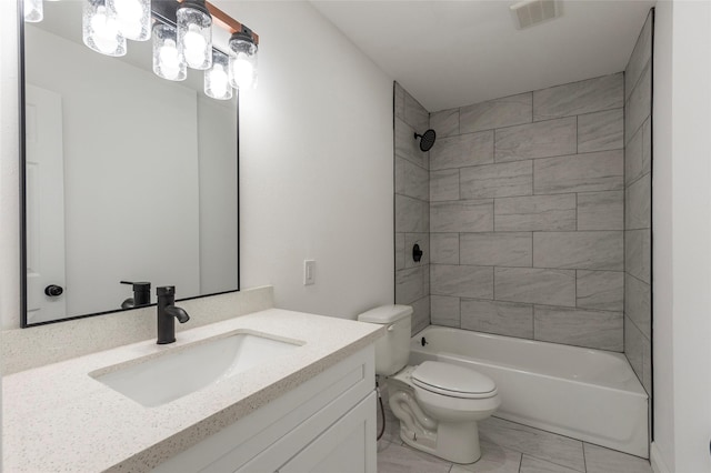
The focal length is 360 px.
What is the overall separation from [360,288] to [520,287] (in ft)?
4.78

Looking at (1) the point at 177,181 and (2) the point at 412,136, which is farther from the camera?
(2) the point at 412,136

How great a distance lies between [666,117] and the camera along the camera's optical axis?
5.32 feet

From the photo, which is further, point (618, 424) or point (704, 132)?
point (618, 424)

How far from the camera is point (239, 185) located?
149cm

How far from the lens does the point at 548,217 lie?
278cm

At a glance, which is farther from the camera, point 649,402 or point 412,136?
point 412,136

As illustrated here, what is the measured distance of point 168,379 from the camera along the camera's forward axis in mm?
1034

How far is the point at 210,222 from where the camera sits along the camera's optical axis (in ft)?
4.52

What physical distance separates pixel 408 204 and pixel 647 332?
169 cm

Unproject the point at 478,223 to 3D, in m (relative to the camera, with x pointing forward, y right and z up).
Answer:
(3.06, 1.05, 0.11)

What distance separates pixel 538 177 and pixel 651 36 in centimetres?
112

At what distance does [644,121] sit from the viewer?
197 cm

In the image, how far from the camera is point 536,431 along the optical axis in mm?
2176

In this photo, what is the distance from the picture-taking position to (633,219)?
2238 mm

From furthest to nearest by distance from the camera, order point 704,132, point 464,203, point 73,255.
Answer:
point 464,203
point 73,255
point 704,132

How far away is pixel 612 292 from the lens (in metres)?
2.56

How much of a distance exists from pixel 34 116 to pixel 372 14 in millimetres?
1619

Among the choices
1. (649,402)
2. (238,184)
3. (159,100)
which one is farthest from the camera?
(649,402)

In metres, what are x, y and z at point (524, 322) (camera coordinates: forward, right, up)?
(2.85, 1.36, -0.69)

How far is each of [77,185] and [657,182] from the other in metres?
2.43

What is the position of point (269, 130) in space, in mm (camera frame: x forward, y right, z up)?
(1610, -390, 480)

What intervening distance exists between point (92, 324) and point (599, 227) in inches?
118
